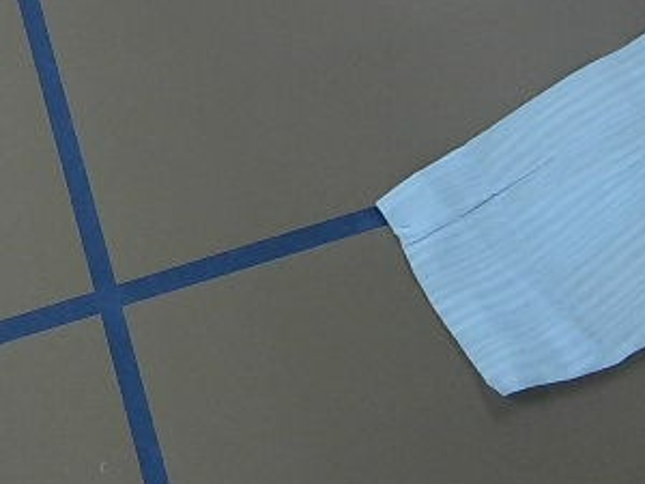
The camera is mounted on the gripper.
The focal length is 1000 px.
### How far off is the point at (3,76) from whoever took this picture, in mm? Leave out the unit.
459

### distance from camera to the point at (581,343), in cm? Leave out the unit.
44.5

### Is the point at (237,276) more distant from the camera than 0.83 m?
no

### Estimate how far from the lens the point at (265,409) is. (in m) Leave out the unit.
0.438

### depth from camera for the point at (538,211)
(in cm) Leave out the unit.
45.9

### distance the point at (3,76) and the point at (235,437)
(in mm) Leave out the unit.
198

